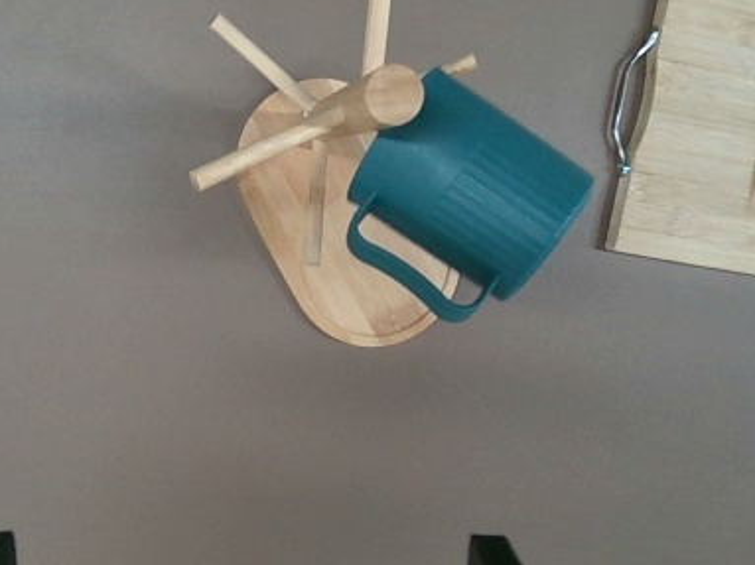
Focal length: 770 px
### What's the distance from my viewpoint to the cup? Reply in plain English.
35.6 cm, roughly.

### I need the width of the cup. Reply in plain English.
I'd estimate 9.7 cm.

